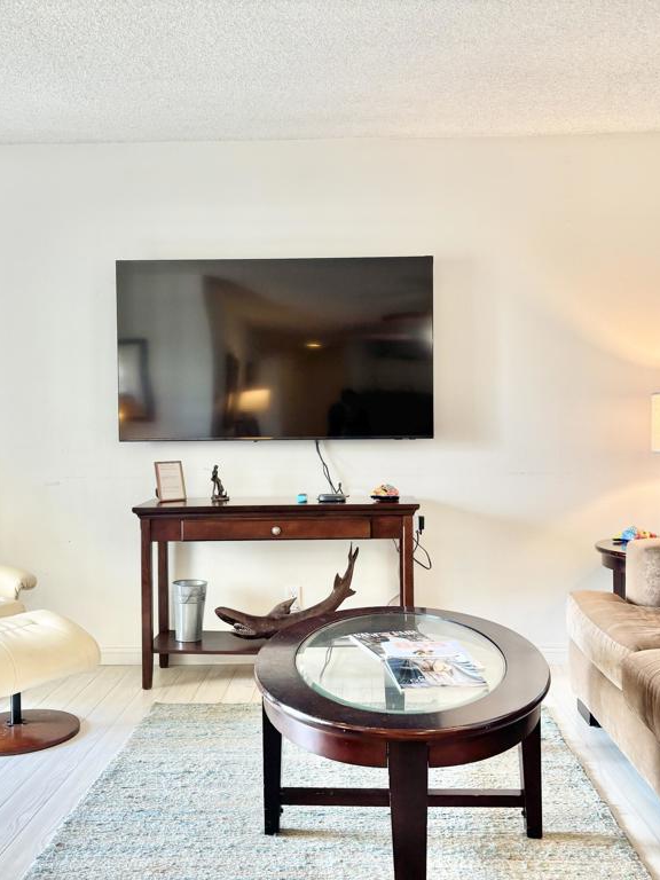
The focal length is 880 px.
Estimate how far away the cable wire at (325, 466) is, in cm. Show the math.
Endpoints: (316, 440), (338, 494)
Actual span: about 26.4 cm
Span in the image = sqrt((338 - 316)^2 + (494 - 440)^2) = 58 px
Depth = focal length * actual span / span in the image = 880 * 26.4 / 58 = 400.6 cm
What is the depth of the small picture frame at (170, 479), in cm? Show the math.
Endpoints: (170, 461), (170, 503)
Actual span: about 18.7 cm
Span in the image = 503 - 461 = 42 px
Depth = focal length * actual span / span in the image = 880 * 18.7 / 42 = 391.8 cm
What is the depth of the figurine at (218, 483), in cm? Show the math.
Endpoints: (213, 465), (225, 502)
Actual span: about 17.2 cm
Span in the image = sqrt((225 - 213)^2 + (502 - 465)^2) = 39 px
Depth = focal length * actual span / span in the image = 880 * 17.2 / 39 = 388.1 cm
